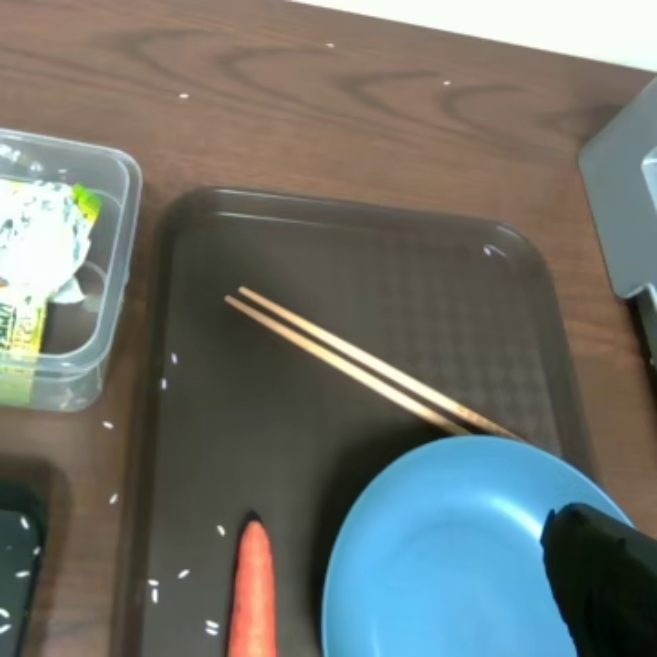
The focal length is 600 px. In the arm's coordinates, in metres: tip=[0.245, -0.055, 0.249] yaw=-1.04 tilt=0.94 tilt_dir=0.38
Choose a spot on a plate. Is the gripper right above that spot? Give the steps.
Plate: pixel (435, 590)
Going straight down, the gripper lands at: (164, 602)
Error right in the picture ≈ 0.154 m
Error up in the picture ≈ 0.009 m
Picture right, in the arm's axes = (cos(yaw), sin(yaw)) = (cos(-1.04), sin(-1.04)) = (0.506, -0.862)
Picture up, in the arm's axes = (-sin(yaw), cos(yaw)) = (0.862, 0.506)
Move = error right * picture right + error up * picture up = 0.154 * (0.506, -0.862) + 0.009 * (0.862, 0.506) = (0.086, -0.128) m
Target = tip + move = (0.245, -0.055) + (0.086, -0.128) = (0.331, -0.183) m
Distance to move = sqrt(0.086^2 + (-0.128)^2) = 0.154 m
Lined up (within 0.02 m)? 0.154 >= 0.02, so no
